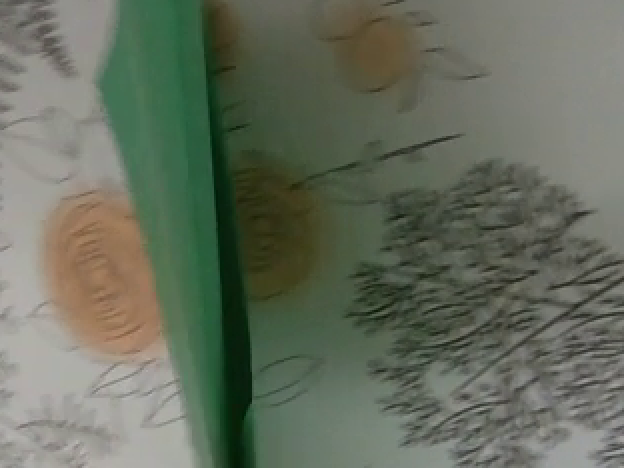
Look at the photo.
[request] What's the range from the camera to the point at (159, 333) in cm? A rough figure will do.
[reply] 17 cm or so.
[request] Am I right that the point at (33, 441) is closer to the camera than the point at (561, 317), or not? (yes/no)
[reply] no
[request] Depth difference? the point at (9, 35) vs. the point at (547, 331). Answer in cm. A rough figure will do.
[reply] The point at (9, 35) sits 4 cm further back.
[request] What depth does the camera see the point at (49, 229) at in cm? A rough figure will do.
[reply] Roughly 18 cm.
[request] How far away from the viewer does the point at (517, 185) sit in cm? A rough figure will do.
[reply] 13 cm from the camera.
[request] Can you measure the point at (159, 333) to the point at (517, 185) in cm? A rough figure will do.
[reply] ~8 cm
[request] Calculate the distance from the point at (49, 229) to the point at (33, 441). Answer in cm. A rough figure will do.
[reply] About 6 cm apart.
